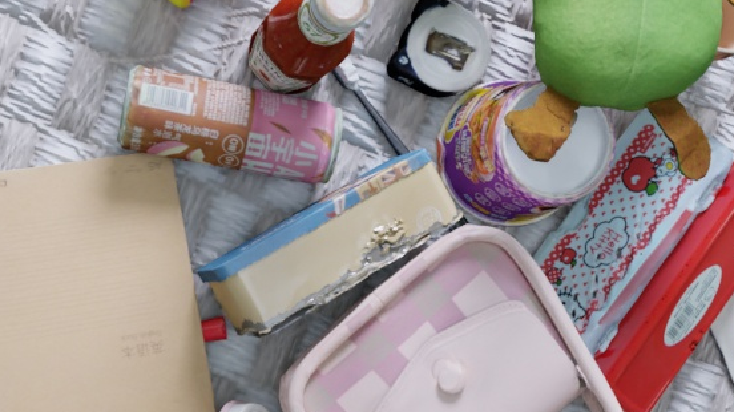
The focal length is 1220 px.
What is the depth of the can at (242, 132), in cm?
83.4
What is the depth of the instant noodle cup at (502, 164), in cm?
85.4
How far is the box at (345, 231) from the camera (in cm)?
82.6
